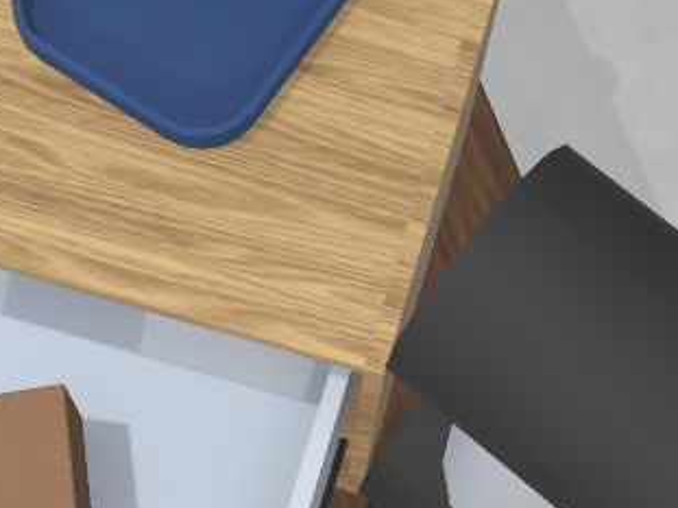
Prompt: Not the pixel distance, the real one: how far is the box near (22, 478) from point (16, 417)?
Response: About 1.0 inches.

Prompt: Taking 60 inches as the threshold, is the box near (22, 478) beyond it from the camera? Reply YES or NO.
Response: NO.

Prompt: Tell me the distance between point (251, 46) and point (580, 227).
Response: About 9.6 inches.

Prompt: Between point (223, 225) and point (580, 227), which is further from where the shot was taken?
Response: Point (223, 225).

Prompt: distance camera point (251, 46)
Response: About 26.4 inches.

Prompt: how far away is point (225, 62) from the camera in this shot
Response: About 26.3 inches.

